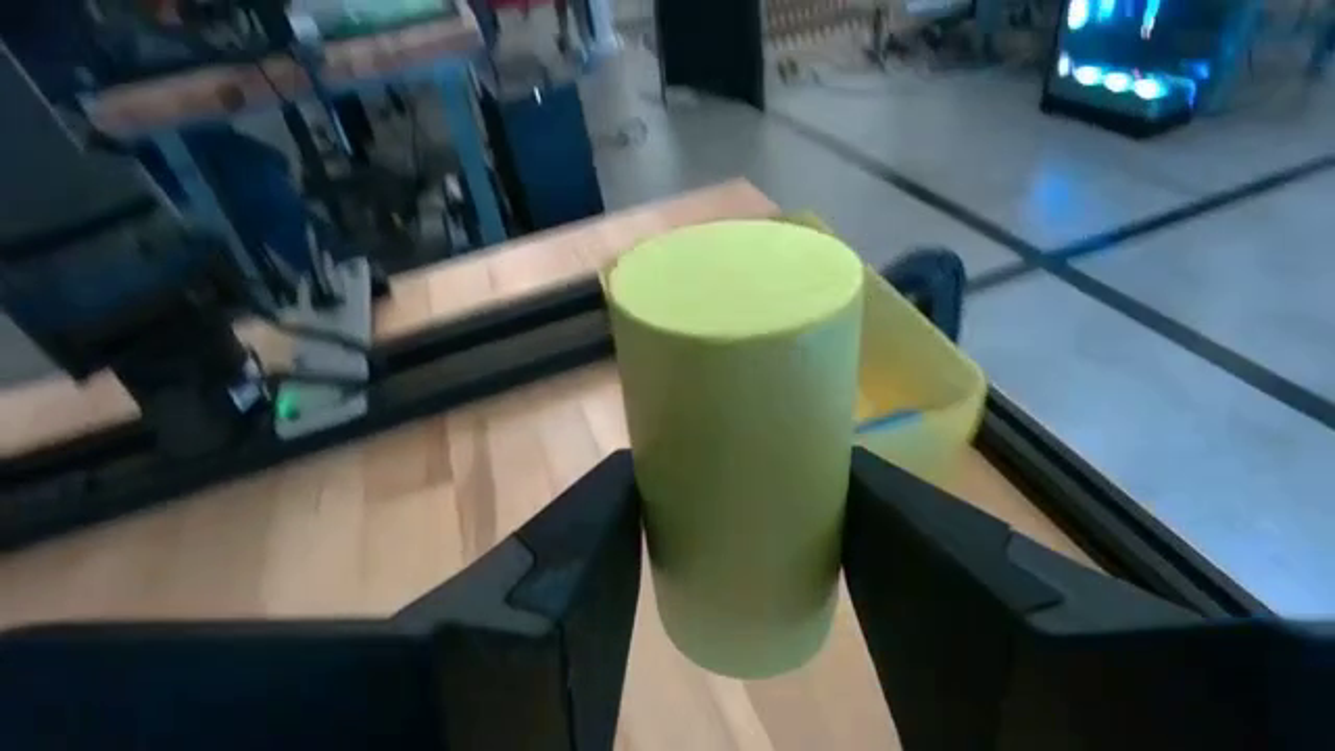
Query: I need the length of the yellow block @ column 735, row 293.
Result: approx. 64 millimeters
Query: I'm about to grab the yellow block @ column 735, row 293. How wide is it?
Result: approx. 27 millimeters
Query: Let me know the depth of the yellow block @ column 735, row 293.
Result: approx. 76 millimeters
